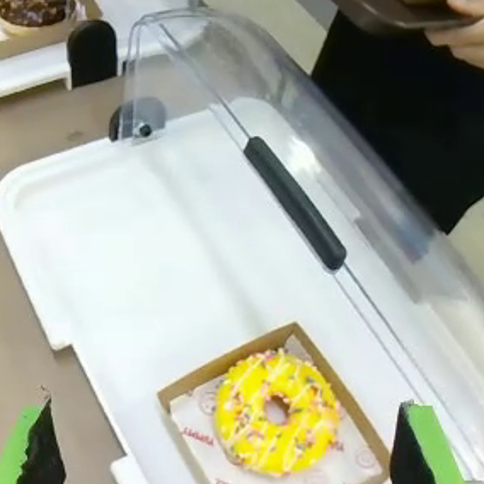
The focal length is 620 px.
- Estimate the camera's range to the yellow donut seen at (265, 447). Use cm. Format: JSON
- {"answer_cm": 42.5}
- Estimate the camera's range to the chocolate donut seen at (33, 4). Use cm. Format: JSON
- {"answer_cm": 66.7}
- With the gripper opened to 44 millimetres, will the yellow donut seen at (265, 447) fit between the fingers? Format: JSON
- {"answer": false}
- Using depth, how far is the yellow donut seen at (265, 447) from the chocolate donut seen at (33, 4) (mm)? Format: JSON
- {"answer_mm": 553}
